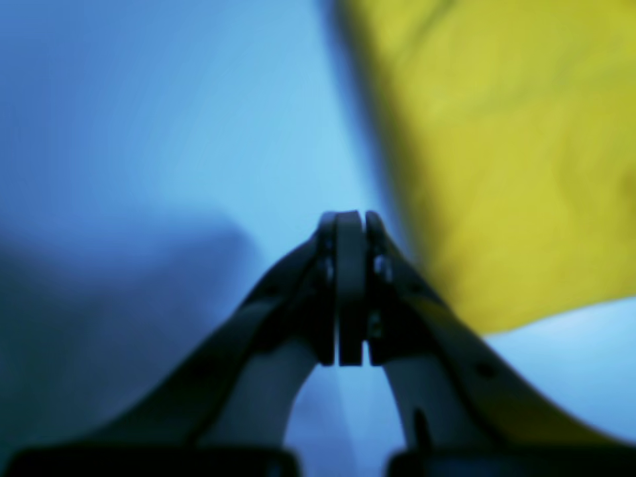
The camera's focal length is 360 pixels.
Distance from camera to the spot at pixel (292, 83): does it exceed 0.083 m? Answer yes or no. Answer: yes
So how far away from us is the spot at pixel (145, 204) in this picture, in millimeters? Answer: approx. 186 mm
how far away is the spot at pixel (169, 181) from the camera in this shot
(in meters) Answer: approx. 0.185 m
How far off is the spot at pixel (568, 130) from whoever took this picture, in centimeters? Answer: approx. 16.7 cm
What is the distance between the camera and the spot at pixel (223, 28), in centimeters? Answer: approx. 18.8 cm
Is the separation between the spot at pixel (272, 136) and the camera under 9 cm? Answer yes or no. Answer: no
